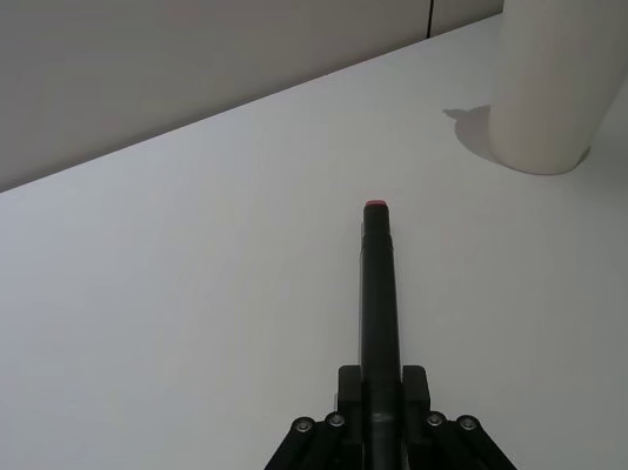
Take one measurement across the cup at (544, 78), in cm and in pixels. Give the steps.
Real size: about 6.9 cm
Edge pixels: (495, 70), (618, 90)
Size in the image = sqrt((618 - 495)^2 + (90 - 70)^2) = 125 px
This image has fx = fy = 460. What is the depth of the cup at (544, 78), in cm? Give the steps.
Distance from the camera = focal length * real size / size in the image = 460 * 6.9 / 125 = 25.4 cm
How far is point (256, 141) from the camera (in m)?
0.313
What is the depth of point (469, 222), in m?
0.259
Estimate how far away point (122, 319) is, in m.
0.205
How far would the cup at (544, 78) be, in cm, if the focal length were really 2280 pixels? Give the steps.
Distance from the camera = focal length * real size / size in the image = 2280 * 6.9 / 125 = 125.9 cm
